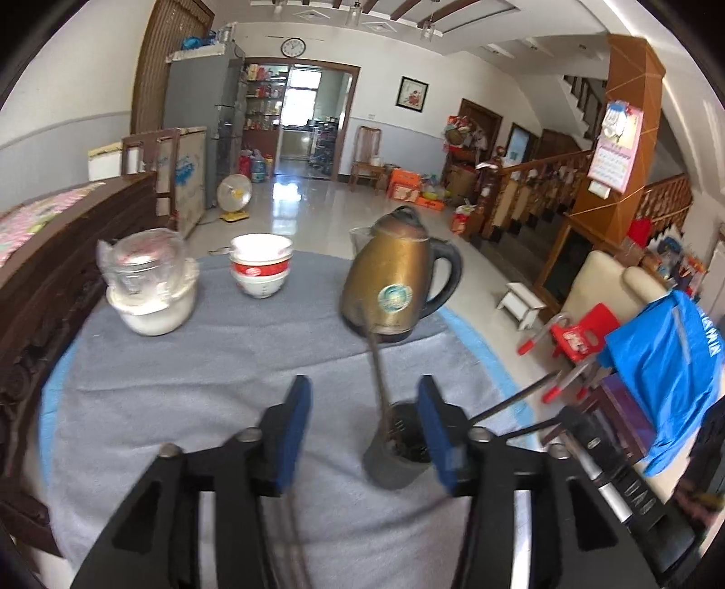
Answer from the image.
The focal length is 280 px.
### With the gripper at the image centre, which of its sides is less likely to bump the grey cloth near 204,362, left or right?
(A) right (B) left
A

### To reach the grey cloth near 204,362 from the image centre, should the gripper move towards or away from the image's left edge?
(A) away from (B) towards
B

